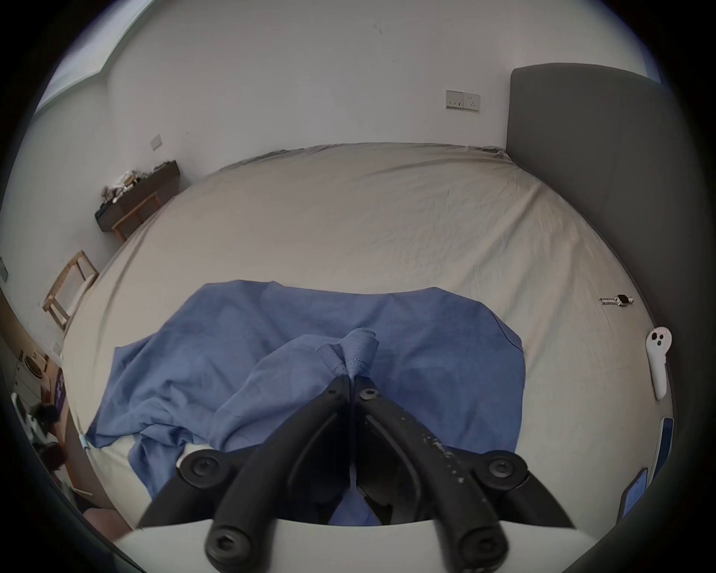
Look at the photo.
<question>Quick one: depth of the spot at pixel (382, 144) in millimeters? Number only.</question>
<answer>887</answer>
<question>From where the camera stands, is the spot at pixel (439, 112) or the spot at pixel (401, 257) closer?</question>
<answer>spot at pixel (401, 257)</answer>
<question>Between the spot at pixel (485, 398) and the spot at pixel (246, 215), how much farther out is the latter in millimeters? Number only.</question>
<answer>322</answer>
<question>Depth estimate for the spot at pixel (360, 324), please. Answer in millimeters. Number only.</question>
<answer>222</answer>
<question>i need the depth for the spot at pixel (436, 241)
Answer in millimeters. Number only.</question>
<answer>318</answer>
